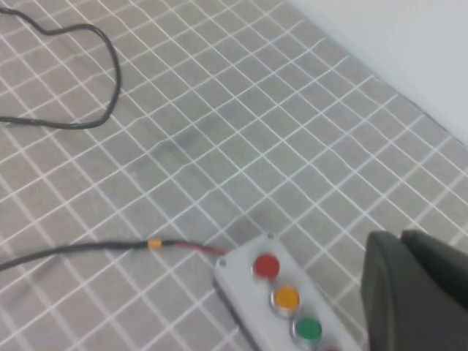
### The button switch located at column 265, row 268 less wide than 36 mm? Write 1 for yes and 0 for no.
1

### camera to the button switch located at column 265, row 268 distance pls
41.7 cm.

